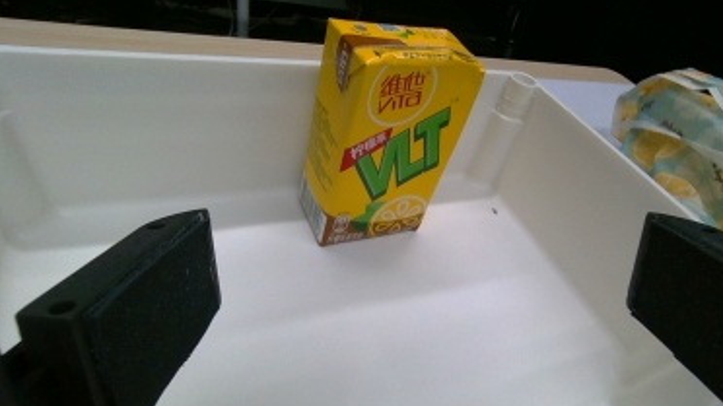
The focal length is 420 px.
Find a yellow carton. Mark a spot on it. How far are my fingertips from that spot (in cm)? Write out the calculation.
Where the fingertips would meet: pixel (434, 233), depth ≈ 11.2 cm
Yellow carton: pixel (387, 127), depth ≈ 19.1 cm
Forward = object depth - fingertip depth = 19.1 - 11.2 = 7.9 cm
Right of the fingertips ≈ -1.4 cm
Down from the fingertips ≈ -4.7 cm
Total distance = sqrt(forward^2 + right^2 + down^2) = sqrt(7.9^2 + (-1.4)^2 + (-4.7)^2) = 9.3 cm
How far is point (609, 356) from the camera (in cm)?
22.7
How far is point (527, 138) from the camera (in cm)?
27.5
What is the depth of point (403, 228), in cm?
25.1
